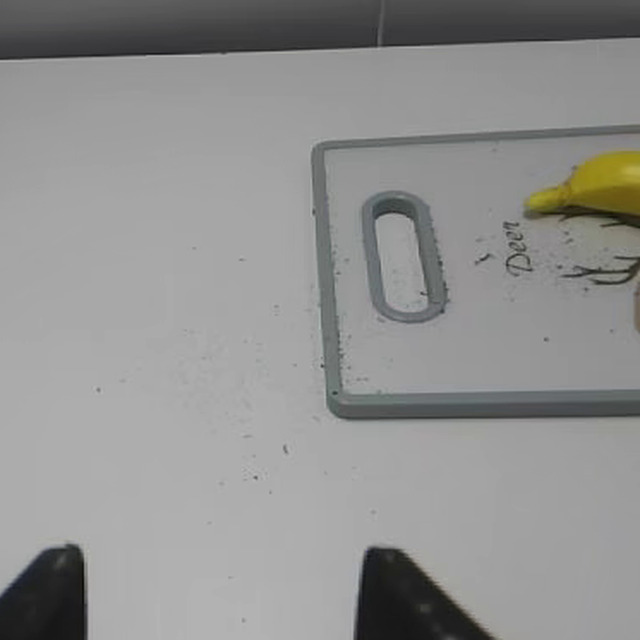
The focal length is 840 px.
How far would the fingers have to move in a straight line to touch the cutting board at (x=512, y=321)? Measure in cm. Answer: 36.4
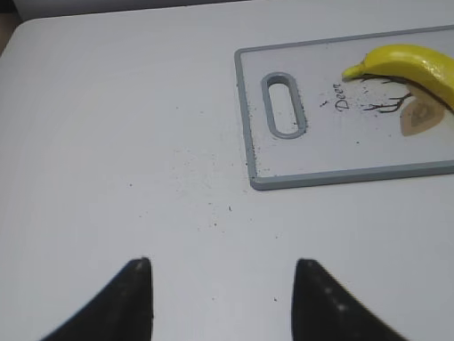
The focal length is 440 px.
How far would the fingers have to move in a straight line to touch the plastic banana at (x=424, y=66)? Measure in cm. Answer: 43.1
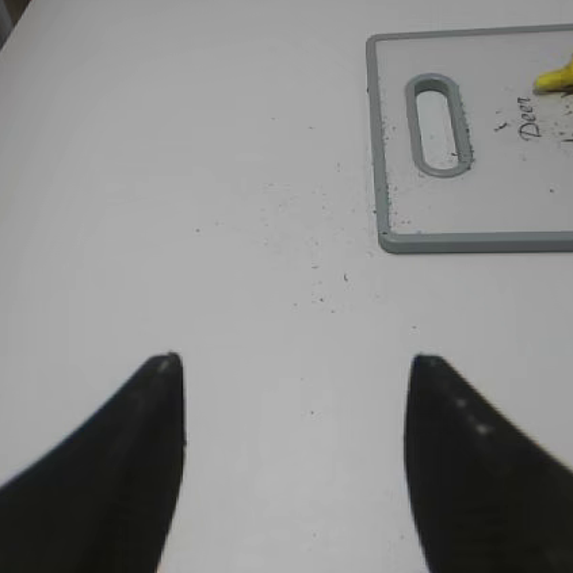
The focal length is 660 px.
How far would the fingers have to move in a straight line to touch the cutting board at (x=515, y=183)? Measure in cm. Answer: 35.8
